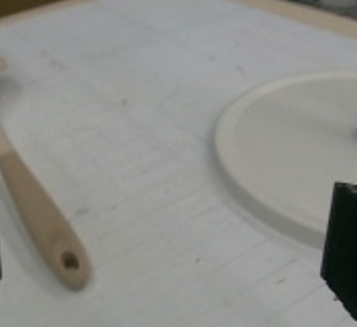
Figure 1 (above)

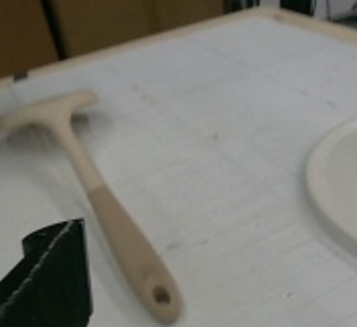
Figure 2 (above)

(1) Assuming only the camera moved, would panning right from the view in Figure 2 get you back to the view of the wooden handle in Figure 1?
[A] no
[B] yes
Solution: B
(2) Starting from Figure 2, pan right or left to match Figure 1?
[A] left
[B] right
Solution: B
